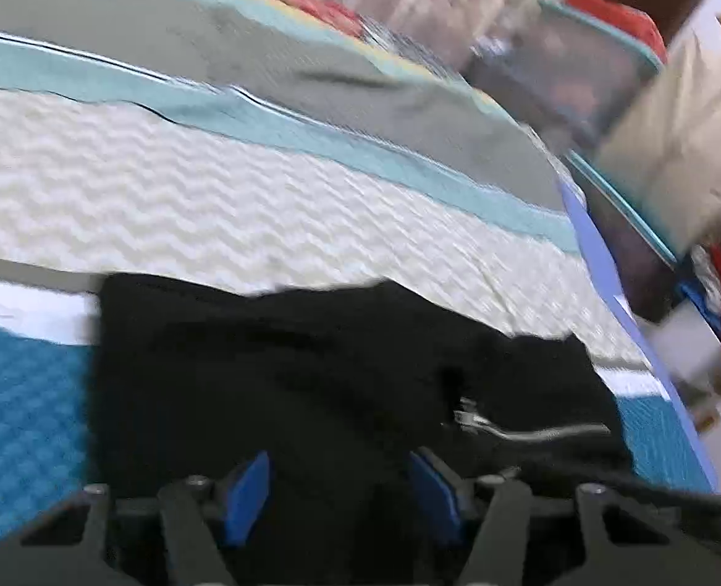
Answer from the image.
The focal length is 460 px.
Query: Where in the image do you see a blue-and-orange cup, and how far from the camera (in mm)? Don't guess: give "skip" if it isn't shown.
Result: skip
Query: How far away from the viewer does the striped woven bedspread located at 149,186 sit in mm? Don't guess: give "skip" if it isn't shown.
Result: 341 millimetres
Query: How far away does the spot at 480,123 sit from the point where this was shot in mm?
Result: 778 millimetres
